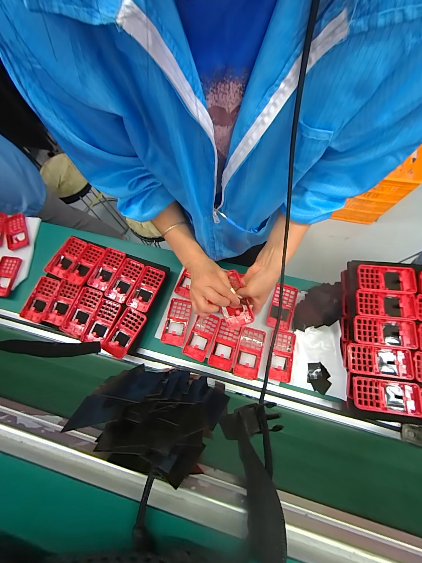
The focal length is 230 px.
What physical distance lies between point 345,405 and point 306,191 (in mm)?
513

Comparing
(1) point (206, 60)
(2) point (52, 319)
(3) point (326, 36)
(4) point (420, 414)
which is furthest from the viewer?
(2) point (52, 319)

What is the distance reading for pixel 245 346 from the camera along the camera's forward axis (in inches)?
23.78

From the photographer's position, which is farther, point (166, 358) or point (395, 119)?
point (166, 358)

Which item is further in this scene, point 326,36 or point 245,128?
point 245,128

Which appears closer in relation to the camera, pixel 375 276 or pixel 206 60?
pixel 206 60

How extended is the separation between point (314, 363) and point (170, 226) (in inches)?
19.62

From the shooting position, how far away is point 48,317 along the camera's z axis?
2.066ft

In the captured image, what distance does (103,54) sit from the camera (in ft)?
0.73

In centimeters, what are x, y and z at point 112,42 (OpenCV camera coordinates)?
(-9.2, -22.5, 21.7)

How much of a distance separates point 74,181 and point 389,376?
1.56m

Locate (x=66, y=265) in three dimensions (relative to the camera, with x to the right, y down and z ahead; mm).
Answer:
(-444, -50, 709)

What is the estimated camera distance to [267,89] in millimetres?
225

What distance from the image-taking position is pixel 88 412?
0.15 metres

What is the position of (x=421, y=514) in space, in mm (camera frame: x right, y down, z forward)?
(523, 579, 573)

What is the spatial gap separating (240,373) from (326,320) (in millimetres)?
252

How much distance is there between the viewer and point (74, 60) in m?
0.20

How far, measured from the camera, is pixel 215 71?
22.9 centimetres

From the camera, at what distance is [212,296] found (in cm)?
43.3

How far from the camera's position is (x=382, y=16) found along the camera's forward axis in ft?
0.55

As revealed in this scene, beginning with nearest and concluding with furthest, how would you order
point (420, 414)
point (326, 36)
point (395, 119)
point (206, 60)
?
point (326, 36), point (206, 60), point (395, 119), point (420, 414)

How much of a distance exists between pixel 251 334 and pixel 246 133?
47.7 cm

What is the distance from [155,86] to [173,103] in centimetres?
2.2
